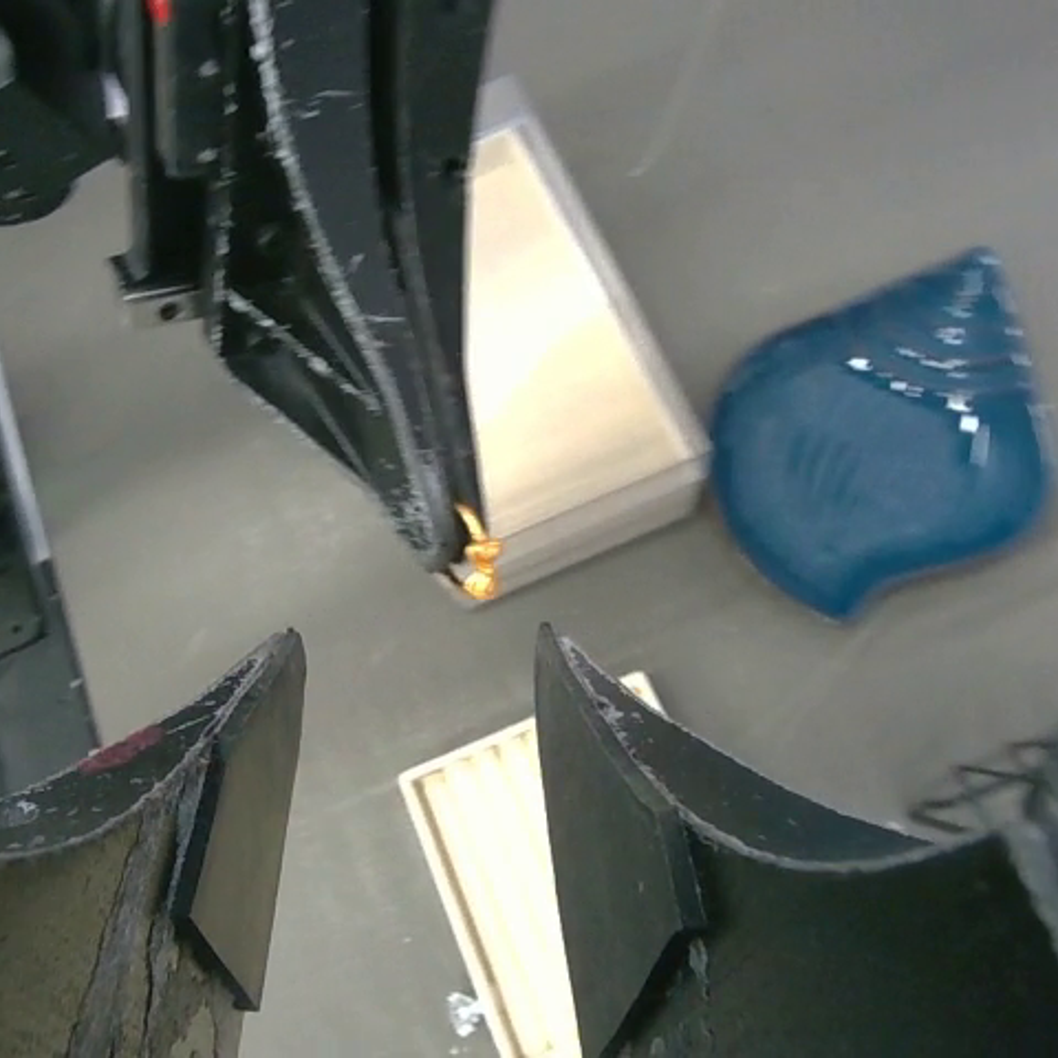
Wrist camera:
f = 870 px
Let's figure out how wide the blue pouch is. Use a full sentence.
For the blue pouch, the width is 16.6 centimeters.
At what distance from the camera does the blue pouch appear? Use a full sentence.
The scene depth at the blue pouch is 45.1 centimeters.
